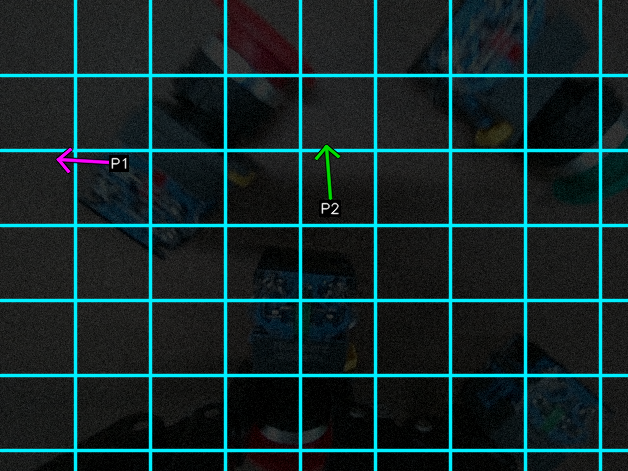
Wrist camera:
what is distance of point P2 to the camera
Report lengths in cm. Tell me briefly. The camera sees point P2 at a depth of 14.2 centimetres.
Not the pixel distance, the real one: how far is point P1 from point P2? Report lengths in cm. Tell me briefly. The 3D distance between point P1 and point P2 comes to 9.9 centimetres.
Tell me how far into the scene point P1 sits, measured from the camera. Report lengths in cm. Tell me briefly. The range from the camera to point P1 is 13.9 centimetres.
